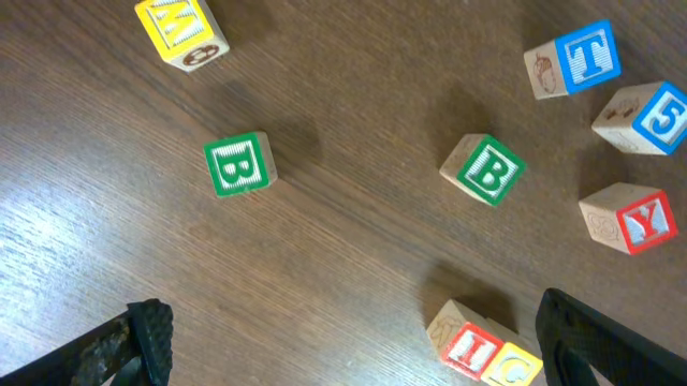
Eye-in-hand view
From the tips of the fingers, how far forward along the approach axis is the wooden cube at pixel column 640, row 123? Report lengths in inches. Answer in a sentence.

Depth-wise, along the approach, the wooden cube at pixel column 640, row 123 lies in front of the fingers by 4.7in.

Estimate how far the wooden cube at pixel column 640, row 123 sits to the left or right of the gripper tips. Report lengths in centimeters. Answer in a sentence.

The lateral move that lines the hand up with the wooden cube at pixel column 640, row 123 is 16.5cm right.

